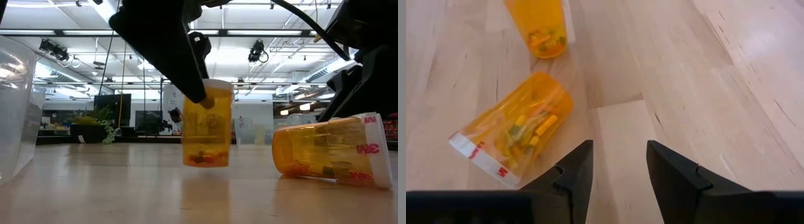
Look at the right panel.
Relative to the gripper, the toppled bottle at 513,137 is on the left.
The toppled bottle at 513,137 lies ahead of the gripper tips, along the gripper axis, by 0.6 cm.
